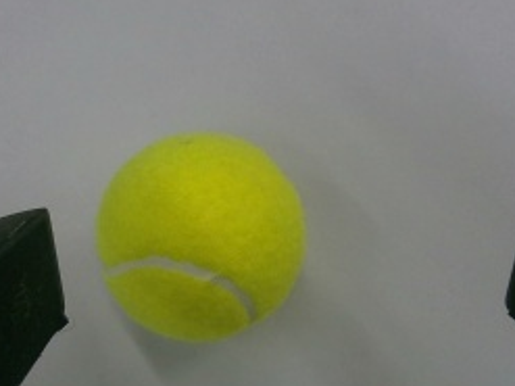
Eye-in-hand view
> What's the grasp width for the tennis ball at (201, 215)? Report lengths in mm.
61
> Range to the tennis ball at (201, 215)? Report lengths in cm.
11.9
